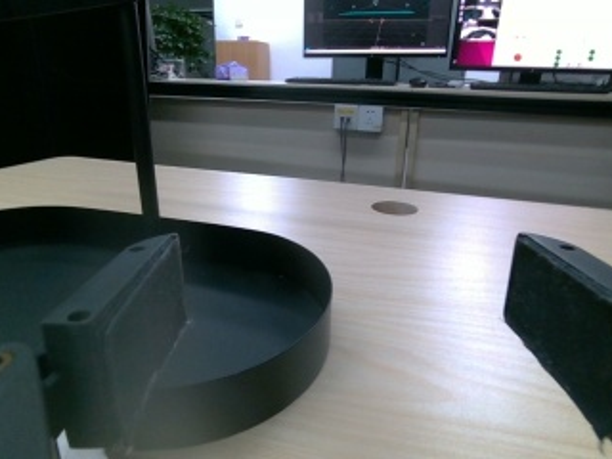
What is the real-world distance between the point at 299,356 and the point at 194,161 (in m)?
1.608

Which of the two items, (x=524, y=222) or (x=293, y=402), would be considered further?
(x=524, y=222)

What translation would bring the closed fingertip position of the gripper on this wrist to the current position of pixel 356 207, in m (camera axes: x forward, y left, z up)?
(0.335, -0.045, 0.030)

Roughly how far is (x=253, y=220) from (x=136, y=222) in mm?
121

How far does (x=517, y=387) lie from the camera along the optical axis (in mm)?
192

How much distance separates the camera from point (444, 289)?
0.280 meters

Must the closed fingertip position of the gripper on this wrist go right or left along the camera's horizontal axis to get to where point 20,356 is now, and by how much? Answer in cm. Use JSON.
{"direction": "left", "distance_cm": 5.1}

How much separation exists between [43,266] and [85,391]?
27.6cm

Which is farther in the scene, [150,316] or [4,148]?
[4,148]

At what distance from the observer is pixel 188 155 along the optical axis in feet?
5.527

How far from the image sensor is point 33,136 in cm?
117.5

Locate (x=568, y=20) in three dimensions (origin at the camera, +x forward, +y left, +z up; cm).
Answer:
(135.9, -87.2, 69.5)

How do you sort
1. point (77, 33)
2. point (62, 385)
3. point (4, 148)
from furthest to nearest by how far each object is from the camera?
point (77, 33) → point (4, 148) → point (62, 385)

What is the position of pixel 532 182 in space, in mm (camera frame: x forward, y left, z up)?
(1215, -669, 138)

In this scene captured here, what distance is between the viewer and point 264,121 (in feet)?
4.948

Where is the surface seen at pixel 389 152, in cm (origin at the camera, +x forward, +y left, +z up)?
(139.6, -28.0, 26.1)

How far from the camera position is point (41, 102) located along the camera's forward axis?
1.185 meters

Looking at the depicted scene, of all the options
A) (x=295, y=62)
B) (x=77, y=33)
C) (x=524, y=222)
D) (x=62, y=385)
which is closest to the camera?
(x=62, y=385)

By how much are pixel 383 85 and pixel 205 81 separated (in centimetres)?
63.0

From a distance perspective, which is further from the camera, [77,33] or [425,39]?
[425,39]

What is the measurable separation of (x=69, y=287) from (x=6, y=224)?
0.338 ft

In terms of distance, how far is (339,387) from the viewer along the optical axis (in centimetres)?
19.1

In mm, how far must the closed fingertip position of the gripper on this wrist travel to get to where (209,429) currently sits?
95

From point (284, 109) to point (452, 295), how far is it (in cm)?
129.4

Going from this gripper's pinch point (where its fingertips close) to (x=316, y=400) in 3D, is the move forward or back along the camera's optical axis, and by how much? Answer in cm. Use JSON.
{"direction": "forward", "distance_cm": 7.1}

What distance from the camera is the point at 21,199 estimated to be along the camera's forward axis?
0.451 metres

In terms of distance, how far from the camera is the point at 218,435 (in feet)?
0.528
